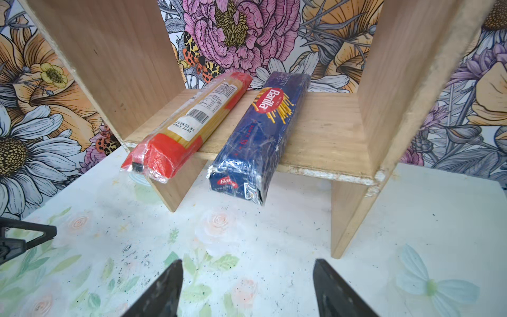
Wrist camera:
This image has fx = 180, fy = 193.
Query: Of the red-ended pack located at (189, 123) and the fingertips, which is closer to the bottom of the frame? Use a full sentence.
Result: The fingertips are closer to the bottom edge than the red-ended pack located at (189, 123).
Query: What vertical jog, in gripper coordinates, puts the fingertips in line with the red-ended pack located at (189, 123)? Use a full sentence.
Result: In the gripper's frame, the vertical correction needed to align with the red-ended pack located at (189, 123) is 27 millimeters up.
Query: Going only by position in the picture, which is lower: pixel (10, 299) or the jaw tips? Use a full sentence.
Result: In the picture, pixel (10, 299) appears lower than the jaw tips.
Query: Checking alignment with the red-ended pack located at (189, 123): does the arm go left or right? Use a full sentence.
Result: To bring the tool in line with the red-ended pack located at (189, 123), nudge it left.
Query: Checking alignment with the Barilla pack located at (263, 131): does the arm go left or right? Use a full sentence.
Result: To bring the tool in line with the Barilla pack located at (263, 131), nudge it right.
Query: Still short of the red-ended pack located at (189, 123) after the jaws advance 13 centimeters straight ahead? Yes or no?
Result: yes
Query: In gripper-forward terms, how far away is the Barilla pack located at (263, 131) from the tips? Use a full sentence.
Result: The along-axis distance from the fingertips to the Barilla pack located at (263, 131) works out to 126 millimeters.
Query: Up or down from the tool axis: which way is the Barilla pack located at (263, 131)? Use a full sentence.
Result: For pointing at the Barilla pack located at (263, 131), the required vertical shift in the tool frame is up.
